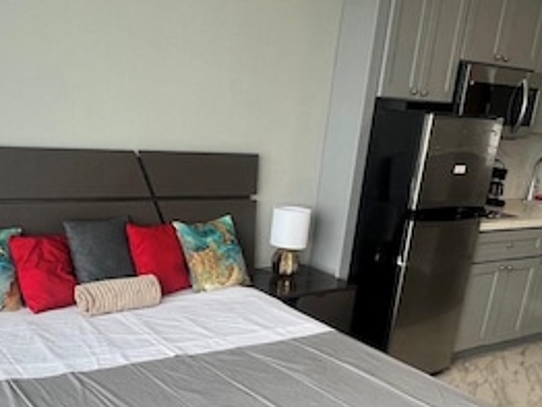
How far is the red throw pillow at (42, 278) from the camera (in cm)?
250.8
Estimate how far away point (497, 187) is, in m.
4.348
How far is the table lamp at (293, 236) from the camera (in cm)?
316.6
